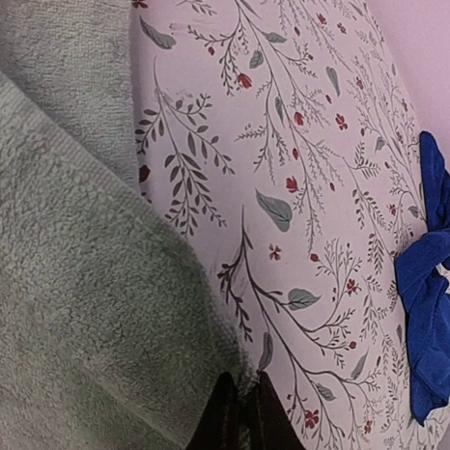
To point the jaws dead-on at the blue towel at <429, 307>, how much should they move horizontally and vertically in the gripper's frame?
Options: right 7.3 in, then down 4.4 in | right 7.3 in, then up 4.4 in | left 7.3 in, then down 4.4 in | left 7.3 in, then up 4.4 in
right 7.3 in, then down 4.4 in
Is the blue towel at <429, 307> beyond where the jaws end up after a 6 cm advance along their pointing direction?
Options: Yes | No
Yes
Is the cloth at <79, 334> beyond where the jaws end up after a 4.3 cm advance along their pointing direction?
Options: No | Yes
No
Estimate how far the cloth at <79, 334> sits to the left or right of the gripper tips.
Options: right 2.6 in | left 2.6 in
left 2.6 in
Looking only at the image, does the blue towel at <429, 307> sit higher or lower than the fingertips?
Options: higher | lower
higher
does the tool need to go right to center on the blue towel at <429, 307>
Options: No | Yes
Yes
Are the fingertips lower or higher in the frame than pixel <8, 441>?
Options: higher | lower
higher
